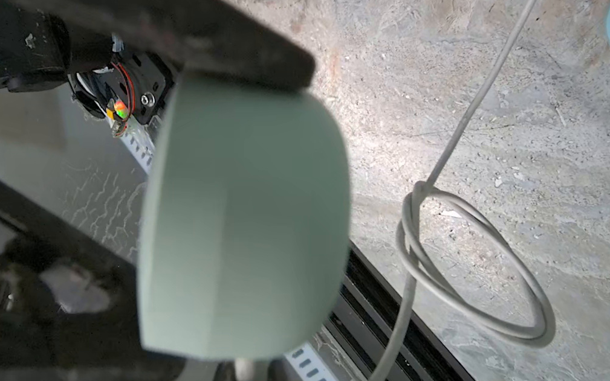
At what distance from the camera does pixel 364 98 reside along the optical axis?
1.054 ft

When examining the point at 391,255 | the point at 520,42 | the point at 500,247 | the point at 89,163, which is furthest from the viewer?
the point at 89,163

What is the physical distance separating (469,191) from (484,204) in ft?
0.04

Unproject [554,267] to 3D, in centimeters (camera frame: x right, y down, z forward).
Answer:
(16.2, 4.6, 30.7)

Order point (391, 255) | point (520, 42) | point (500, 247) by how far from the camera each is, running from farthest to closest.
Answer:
1. point (391, 255)
2. point (500, 247)
3. point (520, 42)

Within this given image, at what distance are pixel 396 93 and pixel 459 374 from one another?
0.722 ft

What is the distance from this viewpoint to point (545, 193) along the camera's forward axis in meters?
0.29

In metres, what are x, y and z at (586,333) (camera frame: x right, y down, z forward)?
(0.182, 0.086, 0.313)

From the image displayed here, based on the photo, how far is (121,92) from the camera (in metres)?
0.42

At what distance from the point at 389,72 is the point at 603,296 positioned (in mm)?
191

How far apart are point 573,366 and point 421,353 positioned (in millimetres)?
102

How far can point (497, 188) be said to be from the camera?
0.996 ft

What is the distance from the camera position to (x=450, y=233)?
1.077ft

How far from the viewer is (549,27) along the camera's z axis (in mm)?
260

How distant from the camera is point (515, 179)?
297 mm

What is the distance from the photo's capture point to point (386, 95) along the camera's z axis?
12.32 inches

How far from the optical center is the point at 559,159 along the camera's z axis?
0.28m

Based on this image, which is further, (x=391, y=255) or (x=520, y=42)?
(x=391, y=255)

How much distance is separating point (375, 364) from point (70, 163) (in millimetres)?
461

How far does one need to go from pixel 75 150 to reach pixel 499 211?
50.9 cm

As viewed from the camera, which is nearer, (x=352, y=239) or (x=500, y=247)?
(x=500, y=247)

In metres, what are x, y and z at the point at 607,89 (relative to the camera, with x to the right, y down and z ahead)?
(0.171, -0.056, 0.260)

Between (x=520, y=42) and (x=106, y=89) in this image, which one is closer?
(x=520, y=42)
